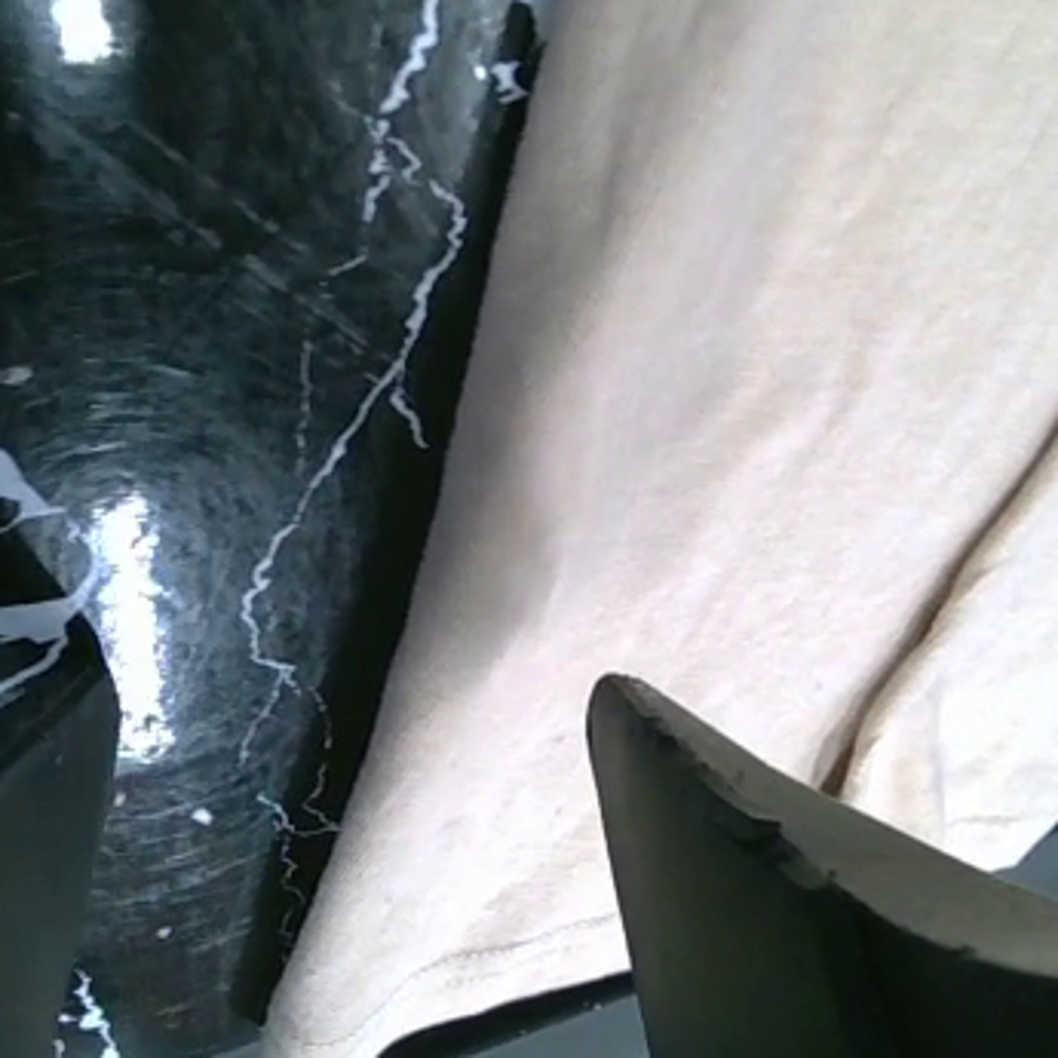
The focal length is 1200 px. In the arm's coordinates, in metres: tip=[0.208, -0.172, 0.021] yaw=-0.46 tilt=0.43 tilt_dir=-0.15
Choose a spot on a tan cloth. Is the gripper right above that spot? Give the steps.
Tan cloth: at (890, 430)
Where the gripper would land: (305, 629)
Offset right in the image ≈ 0.092 m
Offset up in the image ≈ 0.010 m
Image right, in the arm's axes = (cos(yaw), sin(yaw)) = (cos(-0.46), sin(-0.46)) = (0.896, -0.444)
Image up, in the arm's axes = (-sin(yaw), cos(yaw)) = (0.444, 0.896)
Move = offset right * image right + offset up * image up = 0.092 * (0.896, -0.444) + 0.010 * (0.444, 0.896) = (0.087, -0.032) m
Target = tip + move = (0.208, -0.172) + (0.087, -0.032) = (0.295, -0.204) m
Distance to move = sqrt(0.087^2 + (-0.032)^2) = 0.093 m
Lined up (within 0.02 m)? 0.093 >= 0.02, so no
